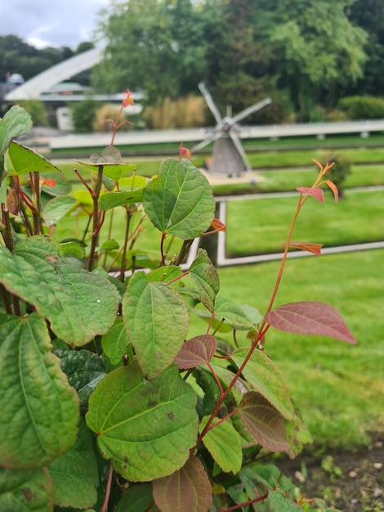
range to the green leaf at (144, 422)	470 millimetres
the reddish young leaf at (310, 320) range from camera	467 millimetres
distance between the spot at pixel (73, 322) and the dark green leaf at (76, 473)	104 millimetres
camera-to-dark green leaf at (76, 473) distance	467 millimetres
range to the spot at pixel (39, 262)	462 millimetres
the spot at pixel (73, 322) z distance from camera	459 millimetres
